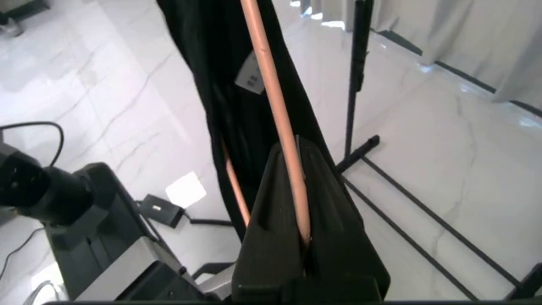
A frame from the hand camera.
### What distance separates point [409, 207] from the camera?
1125 millimeters

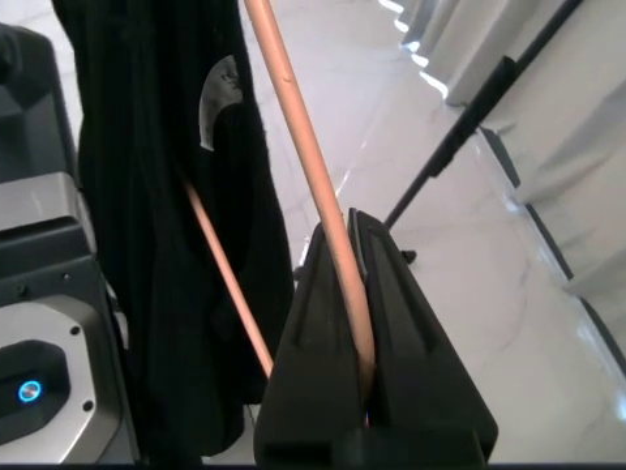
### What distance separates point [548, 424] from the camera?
1226 millimeters

